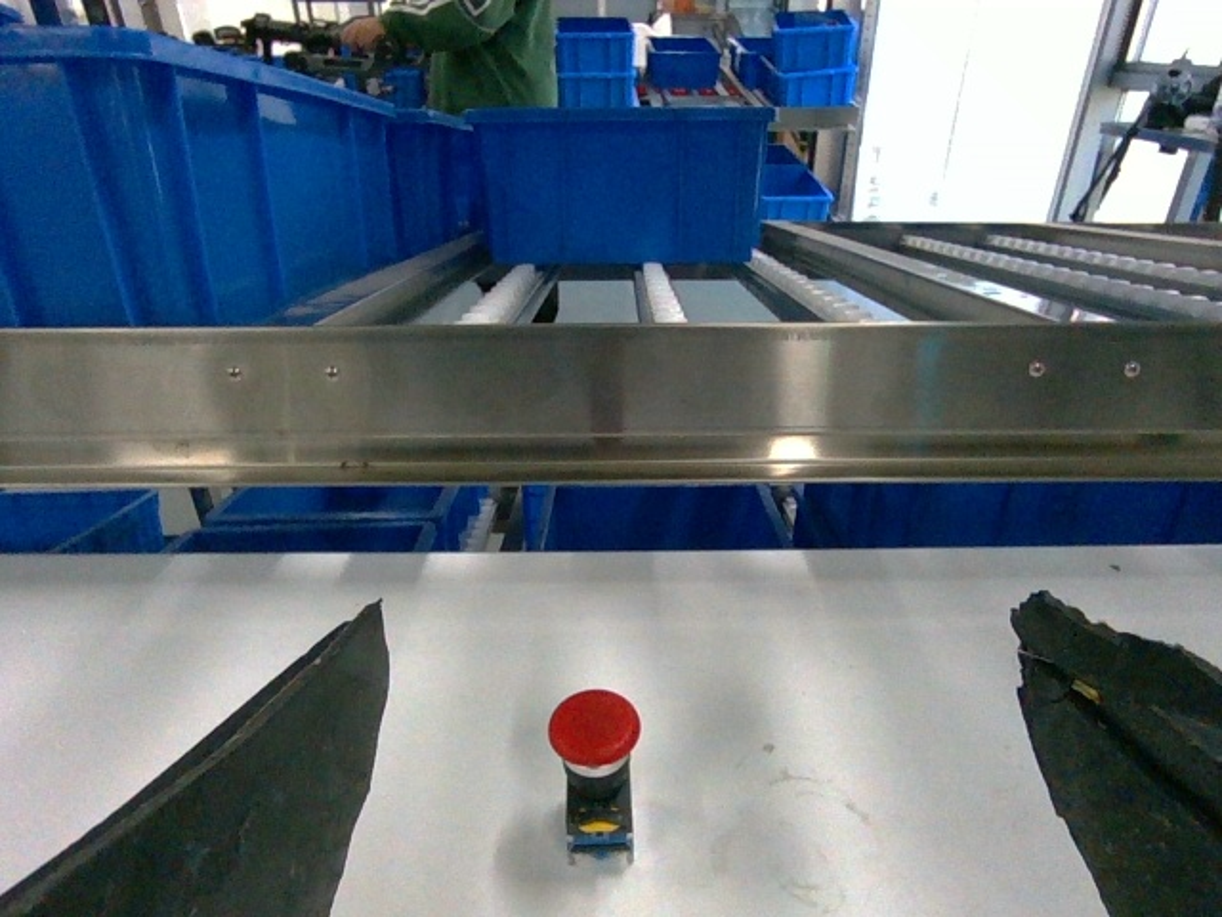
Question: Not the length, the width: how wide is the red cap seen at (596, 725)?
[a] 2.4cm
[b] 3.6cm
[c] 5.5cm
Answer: b

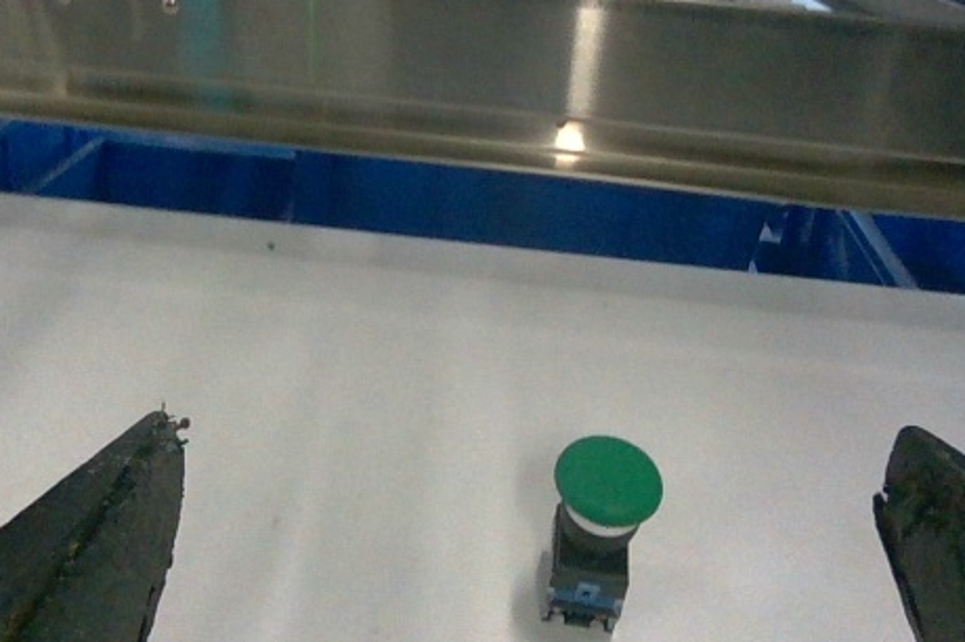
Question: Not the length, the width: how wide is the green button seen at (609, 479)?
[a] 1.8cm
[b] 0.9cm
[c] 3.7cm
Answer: c

